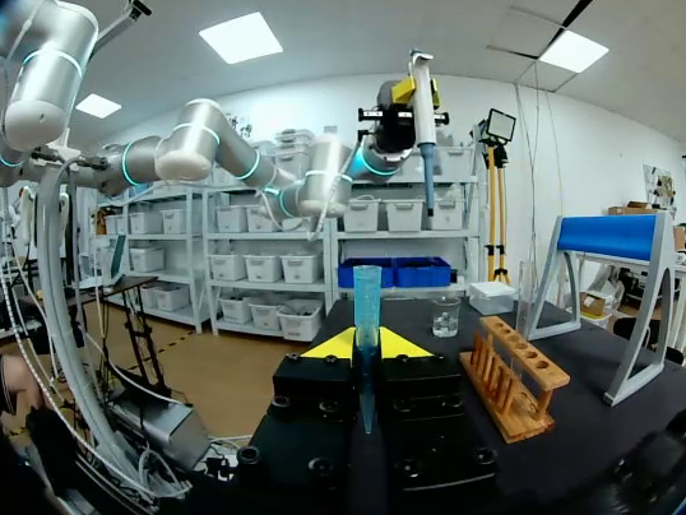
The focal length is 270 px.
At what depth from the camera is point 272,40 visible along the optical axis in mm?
1685

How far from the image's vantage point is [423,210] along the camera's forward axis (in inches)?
76.14

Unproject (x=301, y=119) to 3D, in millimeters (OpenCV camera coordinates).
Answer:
(-458, -1418, 2510)

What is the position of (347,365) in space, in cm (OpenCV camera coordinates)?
(0.1, 3.8, 9.0)

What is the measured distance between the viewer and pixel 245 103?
2.582m

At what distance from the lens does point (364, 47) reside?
1887 mm

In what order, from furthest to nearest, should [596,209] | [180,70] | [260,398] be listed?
[596,209] → [180,70] → [260,398]

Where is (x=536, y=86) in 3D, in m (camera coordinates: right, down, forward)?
(2.200, -1.946, 2.020)

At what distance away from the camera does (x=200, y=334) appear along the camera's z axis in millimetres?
2297

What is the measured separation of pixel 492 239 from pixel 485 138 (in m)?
0.740

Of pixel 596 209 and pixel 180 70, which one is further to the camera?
pixel 596 209

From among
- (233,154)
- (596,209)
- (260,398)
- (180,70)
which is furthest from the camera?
(596,209)

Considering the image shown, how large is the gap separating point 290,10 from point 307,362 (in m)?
2.299

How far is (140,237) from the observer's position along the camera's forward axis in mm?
2375

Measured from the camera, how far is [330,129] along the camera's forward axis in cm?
196.2

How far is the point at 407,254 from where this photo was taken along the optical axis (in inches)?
99.94

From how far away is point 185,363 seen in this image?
1715mm

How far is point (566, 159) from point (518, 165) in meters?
0.760

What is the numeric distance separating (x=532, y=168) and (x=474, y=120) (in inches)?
31.76

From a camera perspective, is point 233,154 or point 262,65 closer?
point 233,154

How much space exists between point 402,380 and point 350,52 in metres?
2.718

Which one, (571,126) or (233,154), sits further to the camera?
(571,126)

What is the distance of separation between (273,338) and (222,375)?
2.353ft
